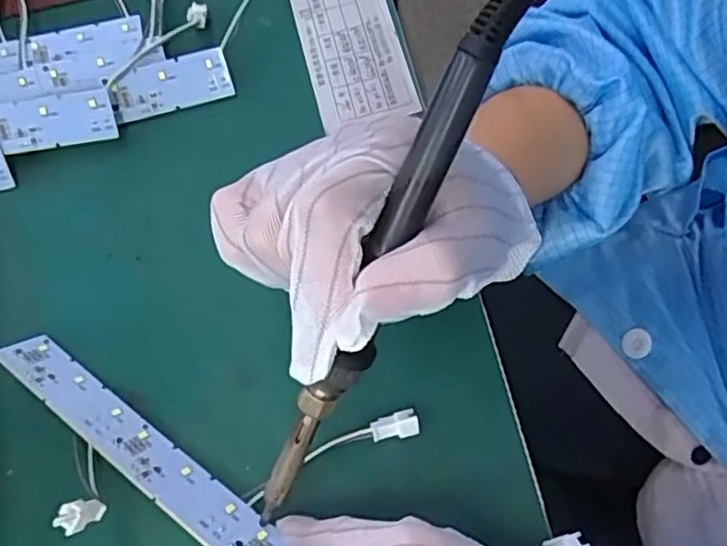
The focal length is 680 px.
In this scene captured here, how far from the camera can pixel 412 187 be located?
0.205 m

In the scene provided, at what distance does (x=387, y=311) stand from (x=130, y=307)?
0.535 feet

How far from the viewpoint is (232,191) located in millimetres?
253

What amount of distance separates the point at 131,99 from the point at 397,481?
0.749 feet

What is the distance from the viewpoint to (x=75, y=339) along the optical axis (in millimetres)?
313

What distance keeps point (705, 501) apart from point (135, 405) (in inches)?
13.11

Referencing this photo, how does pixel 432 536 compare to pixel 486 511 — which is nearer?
pixel 432 536

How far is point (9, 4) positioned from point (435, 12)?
0.970m

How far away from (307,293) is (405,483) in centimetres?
10.9

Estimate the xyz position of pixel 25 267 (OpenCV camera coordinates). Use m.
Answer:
(-0.162, -0.003, 0.331)

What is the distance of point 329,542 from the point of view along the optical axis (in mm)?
240

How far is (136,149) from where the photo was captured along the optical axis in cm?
34.8

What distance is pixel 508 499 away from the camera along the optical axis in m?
0.270

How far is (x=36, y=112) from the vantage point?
0.335 meters

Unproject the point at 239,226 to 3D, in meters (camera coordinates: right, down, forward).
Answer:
(-0.045, -0.017, 0.247)

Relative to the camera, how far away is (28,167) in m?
0.343

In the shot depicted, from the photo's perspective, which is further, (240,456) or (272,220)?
(240,456)

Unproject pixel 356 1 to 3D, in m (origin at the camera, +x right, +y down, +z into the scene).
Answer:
(-0.004, -0.150, 0.372)

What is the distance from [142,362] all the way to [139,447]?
0.148ft

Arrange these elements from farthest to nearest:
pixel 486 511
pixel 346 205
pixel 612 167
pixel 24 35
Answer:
pixel 24 35
pixel 612 167
pixel 486 511
pixel 346 205

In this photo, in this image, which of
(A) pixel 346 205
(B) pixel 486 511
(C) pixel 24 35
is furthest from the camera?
(C) pixel 24 35

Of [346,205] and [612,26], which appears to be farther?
[612,26]

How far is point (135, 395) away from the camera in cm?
29.9
